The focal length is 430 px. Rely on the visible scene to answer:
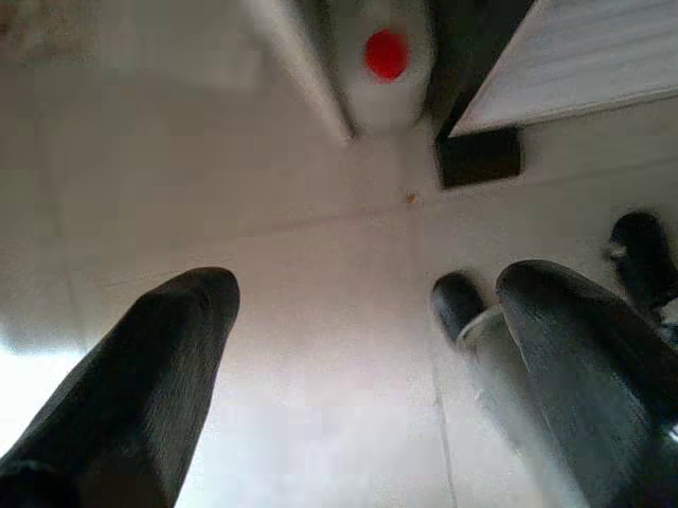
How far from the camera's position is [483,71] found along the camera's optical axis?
35.7 centimetres

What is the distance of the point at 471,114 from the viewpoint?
49.7cm

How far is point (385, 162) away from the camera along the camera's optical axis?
0.606 m

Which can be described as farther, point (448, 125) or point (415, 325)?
point (415, 325)

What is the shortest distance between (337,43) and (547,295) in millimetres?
371

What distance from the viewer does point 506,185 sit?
59.3cm

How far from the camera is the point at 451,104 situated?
16.79 inches

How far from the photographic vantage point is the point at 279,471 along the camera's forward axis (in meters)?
0.636

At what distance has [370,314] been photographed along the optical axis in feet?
2.030

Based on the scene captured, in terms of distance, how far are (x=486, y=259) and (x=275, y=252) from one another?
0.301 m

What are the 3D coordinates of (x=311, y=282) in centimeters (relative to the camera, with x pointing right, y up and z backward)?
(-4.4, -4.3, -62.2)

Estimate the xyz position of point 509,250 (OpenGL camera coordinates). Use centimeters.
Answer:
(23.4, 0.2, -60.0)

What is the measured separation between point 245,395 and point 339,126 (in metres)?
0.410

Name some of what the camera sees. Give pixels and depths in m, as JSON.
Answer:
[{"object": "red cap", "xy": [384, 58], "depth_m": 0.384}]

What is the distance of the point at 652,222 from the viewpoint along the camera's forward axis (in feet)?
1.850

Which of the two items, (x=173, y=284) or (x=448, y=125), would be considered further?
(x=448, y=125)

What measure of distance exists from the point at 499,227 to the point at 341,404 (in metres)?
0.342

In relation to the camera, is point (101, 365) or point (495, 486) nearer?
point (101, 365)
